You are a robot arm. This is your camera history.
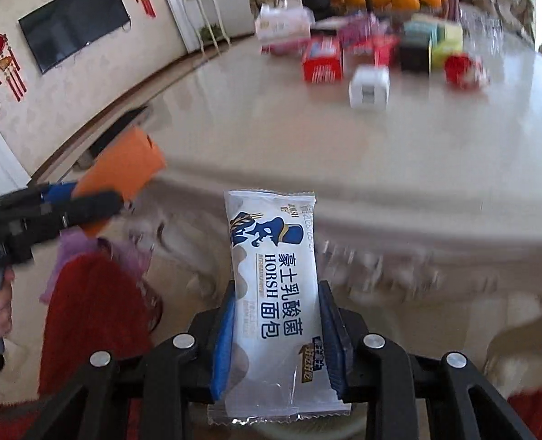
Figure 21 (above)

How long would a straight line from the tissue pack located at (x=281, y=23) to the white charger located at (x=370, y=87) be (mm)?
479 millimetres
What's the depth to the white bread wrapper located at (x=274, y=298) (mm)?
105 millimetres
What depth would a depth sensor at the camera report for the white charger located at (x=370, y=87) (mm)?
221 millimetres
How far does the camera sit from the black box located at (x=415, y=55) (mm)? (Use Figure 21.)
259 millimetres
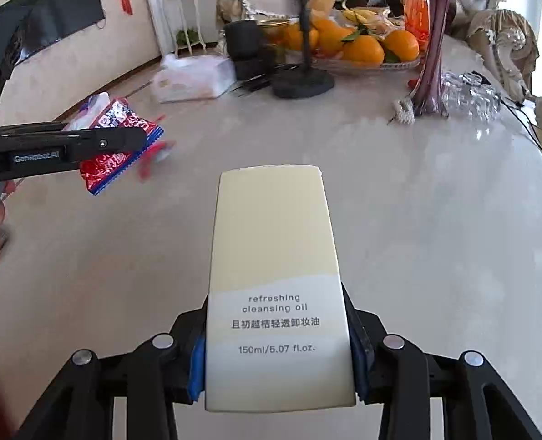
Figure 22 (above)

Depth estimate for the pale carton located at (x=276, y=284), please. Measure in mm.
93 millimetres
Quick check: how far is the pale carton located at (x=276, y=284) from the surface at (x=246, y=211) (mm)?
34 millimetres
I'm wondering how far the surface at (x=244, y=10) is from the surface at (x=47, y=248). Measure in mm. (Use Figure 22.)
1472 millimetres
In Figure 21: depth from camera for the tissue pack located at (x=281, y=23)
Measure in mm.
544 millimetres
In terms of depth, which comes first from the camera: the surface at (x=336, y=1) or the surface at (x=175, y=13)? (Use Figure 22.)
The surface at (x=336, y=1)
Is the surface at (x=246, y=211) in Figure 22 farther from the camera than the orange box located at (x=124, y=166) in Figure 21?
Nope
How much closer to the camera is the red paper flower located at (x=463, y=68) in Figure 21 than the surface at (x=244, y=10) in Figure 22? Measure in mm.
954 millimetres
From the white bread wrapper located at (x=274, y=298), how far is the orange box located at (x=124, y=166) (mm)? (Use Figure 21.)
115 millimetres
